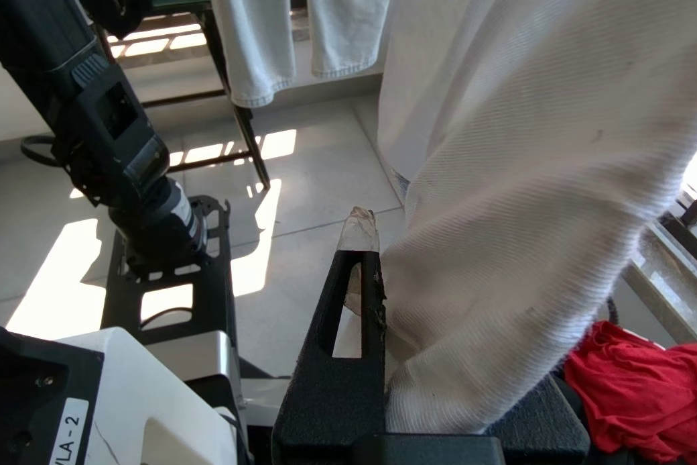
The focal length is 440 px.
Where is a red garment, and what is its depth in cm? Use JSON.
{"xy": [667, 398], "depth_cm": 54.3}
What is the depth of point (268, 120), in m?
1.53
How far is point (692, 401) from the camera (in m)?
0.54
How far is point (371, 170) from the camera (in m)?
1.35
